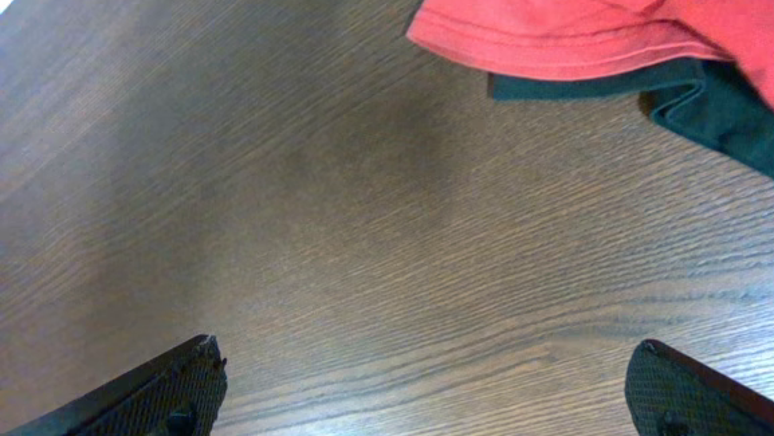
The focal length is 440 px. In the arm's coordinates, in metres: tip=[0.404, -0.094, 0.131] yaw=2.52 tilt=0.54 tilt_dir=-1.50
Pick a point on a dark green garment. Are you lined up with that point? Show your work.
Dark green garment: at (711, 107)
Spot straight below the gripper: (523, 264)
Offset right in the image ≈ 0.082 m
Offset up in the image ≈ 0.075 m
Image right, in the arm's axes = (cos(yaw), sin(yaw)) = (cos(2.52), sin(2.52)) = (-0.813, 0.582)
Image up, in the arm's axes = (-sin(yaw), cos(yaw)) = (-0.582, -0.813)
Move = offset right × image right + offset up × image up = 0.082 × (-0.813, 0.582) + 0.075 × (-0.582, -0.813) = (-0.110, -0.013) m
Goal = tip + move = (0.404, -0.094) + (-0.110, -0.013) = (0.294, -0.107) m
Distance to move = √((-0.110)² + (-0.013)²) = 0.111 m
Lined up (within 0.02 m)? 0.111 ≥ 0.02, so no
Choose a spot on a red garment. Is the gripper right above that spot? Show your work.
Red garment: at (550, 20)
Spot straight below the gripper: (523, 264)
Offset right in the image ≈ 0.013 m
Offset up in the image ≈ 0.121 m
Image right, in the arm's axes = (cos(yaw), sin(yaw)) = (cos(2.52), sin(2.52)) = (-0.813, 0.582)
Image up, in the arm's axes = (-sin(yaw), cos(yaw)) = (-0.582, -0.813)
Move = offset right × image right + offset up × image up = 0.013 × (-0.813, 0.582) + 0.121 × (-0.582, -0.813) = (-0.081, -0.091) m
Goal = tip + move = (0.404, -0.094) + (-0.081, -0.091) = (0.323, -0.185) m
Distance to move = √((-0.081)² + (-0.091)²) = 0.122 m
Lined up (within 0.02 m)? 0.122 ≥ 0.02, so no
